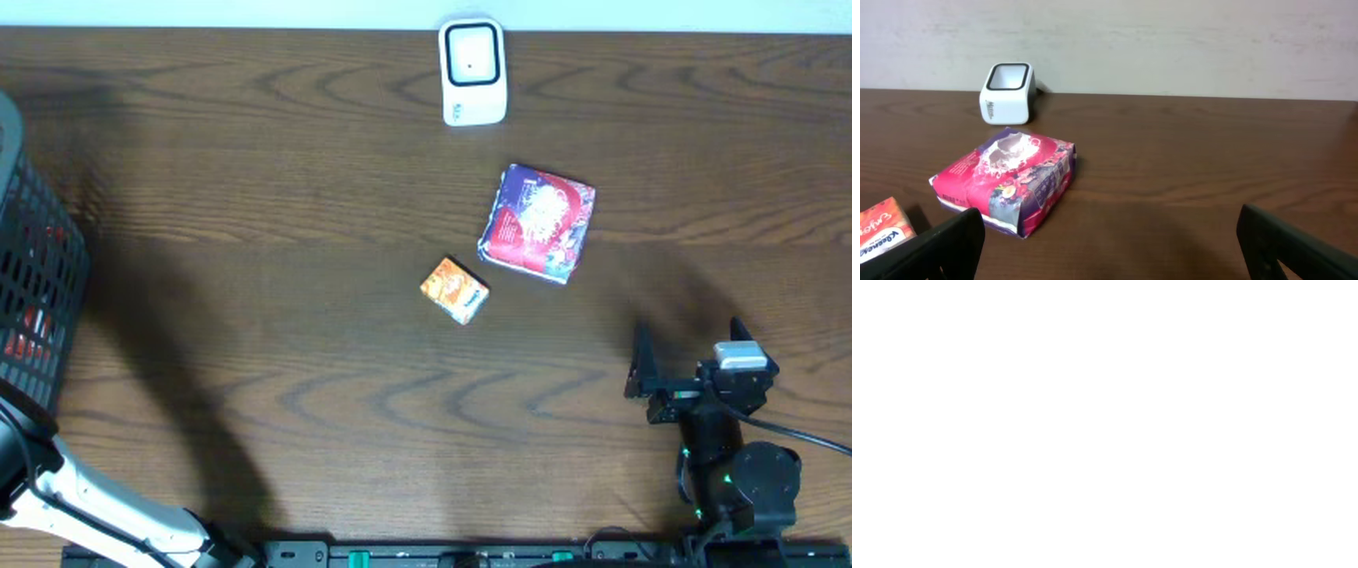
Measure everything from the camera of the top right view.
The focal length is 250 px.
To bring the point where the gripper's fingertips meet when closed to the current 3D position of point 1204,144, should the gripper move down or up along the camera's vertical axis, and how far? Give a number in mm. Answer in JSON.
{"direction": "up", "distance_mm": 26}

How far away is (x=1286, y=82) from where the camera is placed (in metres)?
0.583

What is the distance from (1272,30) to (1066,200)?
0.541 metres

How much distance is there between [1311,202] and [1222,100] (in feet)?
1.047

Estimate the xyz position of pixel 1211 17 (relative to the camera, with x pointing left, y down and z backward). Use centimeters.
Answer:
(-21.5, -25.0, -51.5)

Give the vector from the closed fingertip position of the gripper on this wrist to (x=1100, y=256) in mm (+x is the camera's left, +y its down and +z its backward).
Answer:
(7, 84, -160)

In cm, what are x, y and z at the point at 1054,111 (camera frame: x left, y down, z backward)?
(10.9, -5.8, -53.4)

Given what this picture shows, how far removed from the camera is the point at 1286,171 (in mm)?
368

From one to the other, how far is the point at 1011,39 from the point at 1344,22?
695mm

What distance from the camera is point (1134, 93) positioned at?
60.9 centimetres

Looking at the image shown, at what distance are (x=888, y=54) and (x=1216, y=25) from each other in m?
0.741

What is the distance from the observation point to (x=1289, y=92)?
0.596 metres

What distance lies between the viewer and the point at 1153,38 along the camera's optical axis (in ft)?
1.773

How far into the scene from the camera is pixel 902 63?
1.944ft

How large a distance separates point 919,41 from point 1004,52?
192mm

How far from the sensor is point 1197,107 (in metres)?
0.552

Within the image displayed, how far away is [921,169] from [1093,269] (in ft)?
0.995

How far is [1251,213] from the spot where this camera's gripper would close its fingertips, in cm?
5.2

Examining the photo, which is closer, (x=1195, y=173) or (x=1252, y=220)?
(x=1252, y=220)

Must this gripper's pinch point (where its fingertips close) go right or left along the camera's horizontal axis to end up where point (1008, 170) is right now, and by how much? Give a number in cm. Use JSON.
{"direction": "left", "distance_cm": 10.6}

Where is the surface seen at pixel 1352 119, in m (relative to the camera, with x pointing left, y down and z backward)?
(-0.502, -0.040, -0.511)

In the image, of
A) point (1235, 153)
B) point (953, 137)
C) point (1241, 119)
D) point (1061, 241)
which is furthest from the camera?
point (1241, 119)

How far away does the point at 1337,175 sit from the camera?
36.1 cm

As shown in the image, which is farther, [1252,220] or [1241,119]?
[1241,119]

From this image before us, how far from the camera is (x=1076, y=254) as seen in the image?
0.257m

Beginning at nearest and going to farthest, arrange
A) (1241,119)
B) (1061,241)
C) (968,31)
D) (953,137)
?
(1061,241) < (953,137) < (1241,119) < (968,31)

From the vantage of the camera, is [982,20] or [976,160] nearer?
[976,160]
